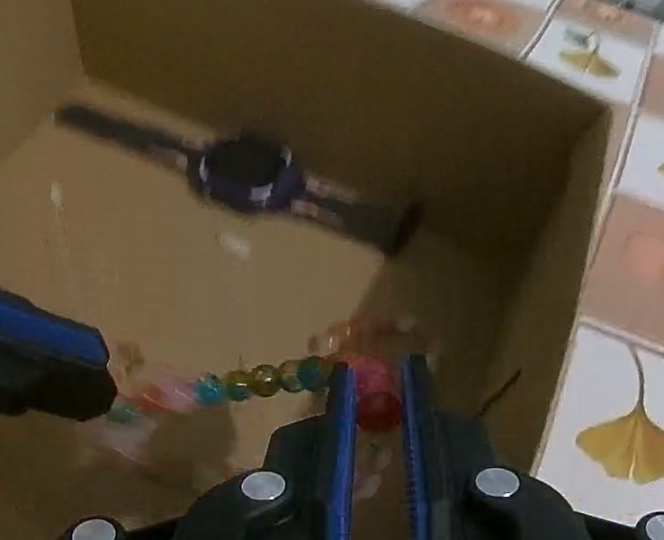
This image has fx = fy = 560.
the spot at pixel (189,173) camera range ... 28.6 centimetres
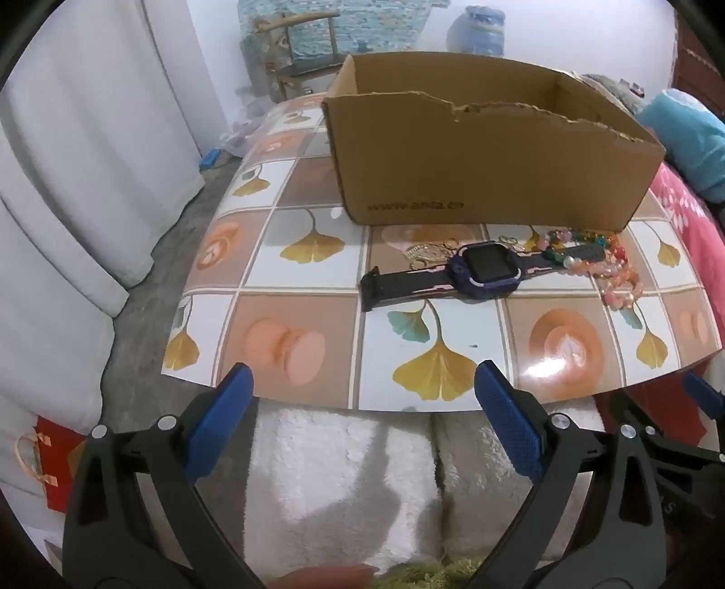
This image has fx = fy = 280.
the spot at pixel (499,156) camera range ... 16.3 centimetres
